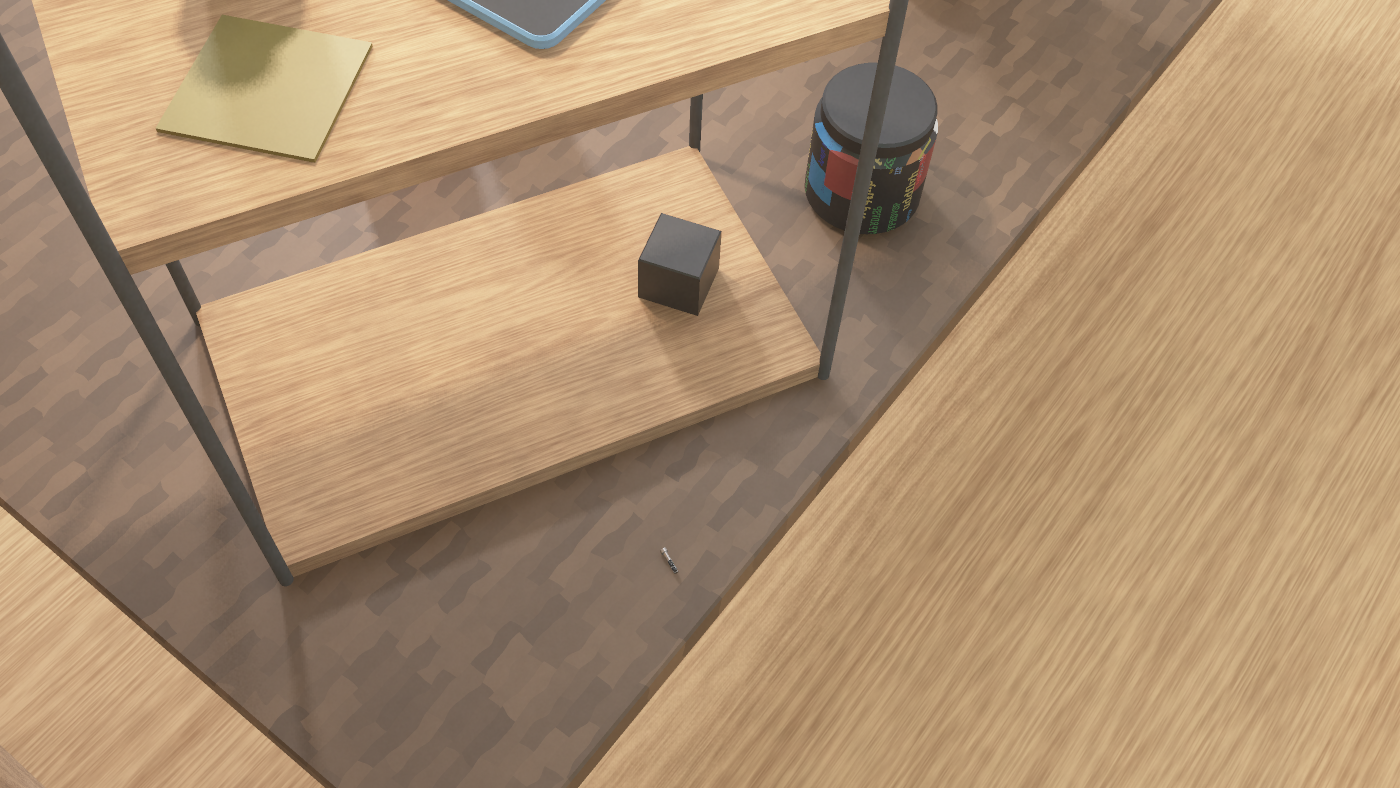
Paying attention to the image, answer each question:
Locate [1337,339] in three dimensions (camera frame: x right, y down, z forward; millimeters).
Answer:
(917, -78, 1955)

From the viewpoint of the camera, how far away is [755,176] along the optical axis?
1.050m

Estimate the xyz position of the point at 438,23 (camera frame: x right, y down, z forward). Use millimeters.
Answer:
(-126, -178, 654)

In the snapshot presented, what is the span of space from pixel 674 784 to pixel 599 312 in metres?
0.814

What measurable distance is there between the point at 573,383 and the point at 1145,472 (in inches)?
44.86

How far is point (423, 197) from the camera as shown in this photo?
1.028 meters

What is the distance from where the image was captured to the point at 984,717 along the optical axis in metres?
1.642

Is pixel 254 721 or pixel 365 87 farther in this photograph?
pixel 254 721

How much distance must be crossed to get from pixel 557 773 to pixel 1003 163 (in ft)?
1.903

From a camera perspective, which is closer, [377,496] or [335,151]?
[335,151]

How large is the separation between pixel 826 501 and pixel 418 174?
1232 mm

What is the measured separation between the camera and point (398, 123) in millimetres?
620

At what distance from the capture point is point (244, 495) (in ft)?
2.488

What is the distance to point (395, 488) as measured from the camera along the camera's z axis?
0.879 metres

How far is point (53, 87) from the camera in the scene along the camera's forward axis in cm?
107.4

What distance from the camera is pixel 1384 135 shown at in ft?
7.113

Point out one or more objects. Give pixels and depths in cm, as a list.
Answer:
- tile [266, 88]: 62.5 cm
- block [679, 264]: 92.5 cm
